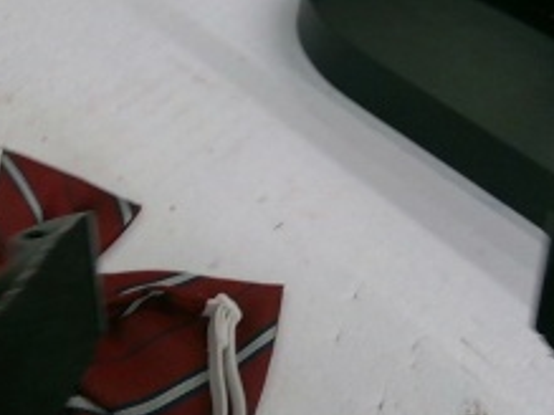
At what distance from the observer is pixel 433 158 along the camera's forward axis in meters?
0.261

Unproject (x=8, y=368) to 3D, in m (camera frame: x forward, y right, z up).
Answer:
(0.069, -0.035, -0.021)

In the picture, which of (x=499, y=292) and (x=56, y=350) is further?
(x=499, y=292)

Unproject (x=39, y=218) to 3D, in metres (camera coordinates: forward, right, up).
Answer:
(0.199, -0.088, -0.004)

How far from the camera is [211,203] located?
0.757ft

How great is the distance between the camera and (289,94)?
274mm

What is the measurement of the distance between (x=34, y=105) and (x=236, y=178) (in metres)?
0.102

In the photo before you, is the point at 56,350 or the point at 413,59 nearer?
the point at 56,350

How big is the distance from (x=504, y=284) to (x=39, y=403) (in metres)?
0.197

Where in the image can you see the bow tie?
(155, 355)

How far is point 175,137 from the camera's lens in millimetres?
250

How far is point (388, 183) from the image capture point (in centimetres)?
25.0

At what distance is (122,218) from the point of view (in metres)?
0.213

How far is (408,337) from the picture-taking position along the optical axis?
0.678ft

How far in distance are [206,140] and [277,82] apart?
0.053 m

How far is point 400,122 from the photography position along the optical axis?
0.263 metres

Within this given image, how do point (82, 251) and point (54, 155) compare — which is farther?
point (54, 155)

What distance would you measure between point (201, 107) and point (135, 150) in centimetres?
4.0
